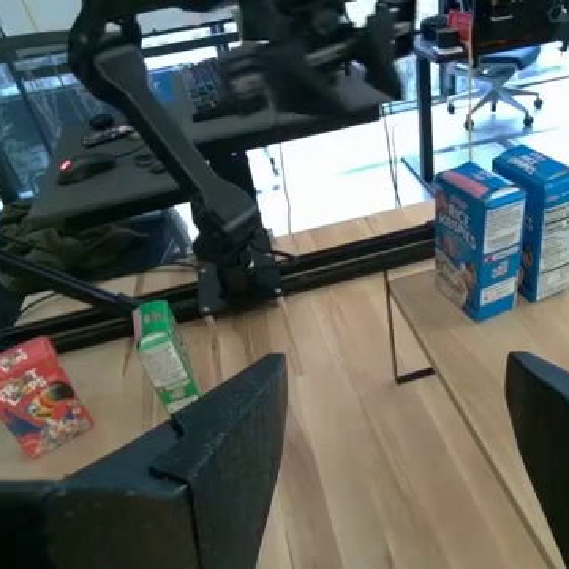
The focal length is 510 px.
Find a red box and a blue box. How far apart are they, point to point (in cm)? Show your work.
Red box: at (22, 381), depth ≈ 54.2 cm
Blue box: at (479, 203), depth ≈ 40.3 cm
Difference in the image plane ≈ 48.3 cm
Depth difference = 54.2 - 40.3 = 13.9 cm
Total distance = sqrt(difference in the image plane^2 + depth difference^2) = sqrt(48.3^2 + 13.9^2) = 50.3 cm
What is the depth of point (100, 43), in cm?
62.6
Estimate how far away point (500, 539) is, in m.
0.452
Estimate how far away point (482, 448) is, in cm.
36.5
